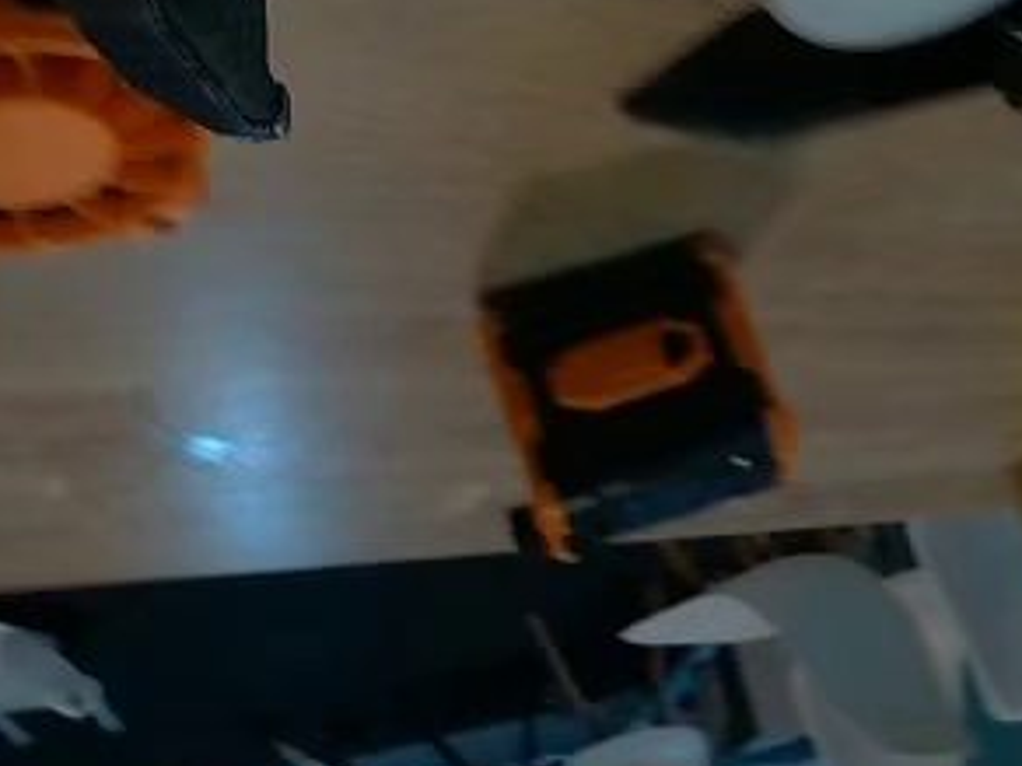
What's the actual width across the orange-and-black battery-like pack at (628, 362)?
I'd say 80 mm.
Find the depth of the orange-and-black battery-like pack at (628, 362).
Its depth is about 419 mm.
